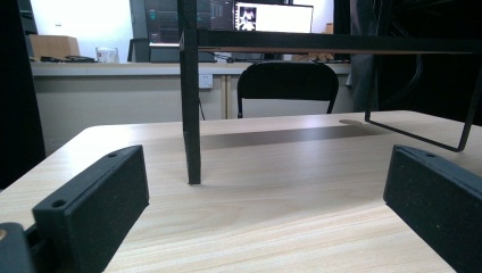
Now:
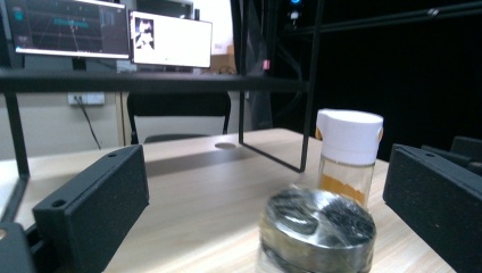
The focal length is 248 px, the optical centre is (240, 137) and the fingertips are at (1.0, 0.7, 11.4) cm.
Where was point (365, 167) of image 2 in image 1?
out of view
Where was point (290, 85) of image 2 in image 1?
[446, 46]
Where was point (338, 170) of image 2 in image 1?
out of view
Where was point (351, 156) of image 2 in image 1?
out of view
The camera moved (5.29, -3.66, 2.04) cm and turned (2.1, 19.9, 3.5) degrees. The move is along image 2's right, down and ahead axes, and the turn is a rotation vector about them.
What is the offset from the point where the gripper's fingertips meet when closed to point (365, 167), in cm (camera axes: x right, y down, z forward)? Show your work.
Same point in image 1: out of view, so can't triangulate
Depth by eye ~ 22.6 cm
Right of the camera = (x - centre x) * depth / focal length = (365 - 240) * 22.6 / 248 = 11.4 cm
Down from the camera = (y - centre y) * depth / focal length = (167 - 137) * 22.6 / 248 = 2.7 cm
From the fingertips = (right, down, depth) - fingertips = (11.4, 2.7, 22.6) - (1.0, 0.7, 11.4) = (10.4, 2.0, 11.2) cm
Between the fingers? no
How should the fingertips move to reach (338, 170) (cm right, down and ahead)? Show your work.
Same point in image 1: out of view, so can't triangulate
Depth by eye ~ 23.3 cm
Right of the camera = (x - centre x) * depth / focal length = (338 - 240) * 23.3 / 248 = 9.2 cm
Down from the camera = (y - centre y) * depth / focal length = (170 - 137) * 23.3 / 248 = 3.1 cm
From the fingertips = (right, down, depth) - fingertips = (9.2, 3.1, 23.3) - (1.0, 0.7, 11.4) = (8.2, 2.4, 11.9) cm
Between the fingers? no
